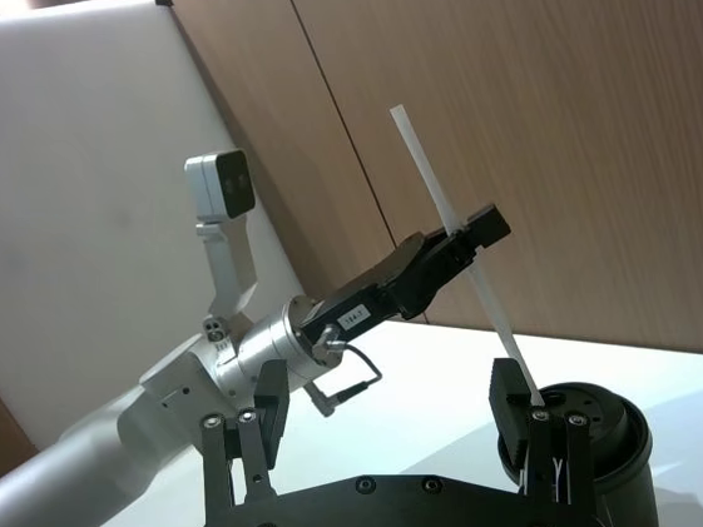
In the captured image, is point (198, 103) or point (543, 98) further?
point (198, 103)

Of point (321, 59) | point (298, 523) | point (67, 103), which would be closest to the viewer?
point (298, 523)

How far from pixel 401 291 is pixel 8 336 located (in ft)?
2.32

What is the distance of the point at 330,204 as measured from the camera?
81.5 cm

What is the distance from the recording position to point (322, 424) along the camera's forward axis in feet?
2.04

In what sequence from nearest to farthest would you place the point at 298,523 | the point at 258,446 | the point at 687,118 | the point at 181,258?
the point at 298,523 < the point at 258,446 < the point at 687,118 < the point at 181,258

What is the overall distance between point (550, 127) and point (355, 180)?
1.068 feet

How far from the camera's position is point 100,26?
802 millimetres

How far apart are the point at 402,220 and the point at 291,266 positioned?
387 millimetres

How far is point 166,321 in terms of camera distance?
86.9cm

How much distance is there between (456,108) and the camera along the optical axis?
0.54 m

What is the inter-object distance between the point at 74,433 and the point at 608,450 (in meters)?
0.36

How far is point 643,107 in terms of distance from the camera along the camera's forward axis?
39.5cm

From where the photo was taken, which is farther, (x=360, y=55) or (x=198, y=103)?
(x=198, y=103)

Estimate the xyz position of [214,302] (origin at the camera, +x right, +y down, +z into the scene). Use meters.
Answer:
(-0.094, 0.027, 0.342)

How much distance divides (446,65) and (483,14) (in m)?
0.07

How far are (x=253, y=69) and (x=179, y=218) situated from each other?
0.29 meters

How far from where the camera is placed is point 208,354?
1.174ft

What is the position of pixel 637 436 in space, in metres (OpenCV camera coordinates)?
(0.164, 0.099, 0.277)

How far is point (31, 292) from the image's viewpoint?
0.75 meters

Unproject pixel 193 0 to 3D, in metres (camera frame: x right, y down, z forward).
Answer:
(-0.265, -0.442, 0.823)

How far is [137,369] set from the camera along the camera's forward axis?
839mm

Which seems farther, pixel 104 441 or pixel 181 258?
pixel 181 258
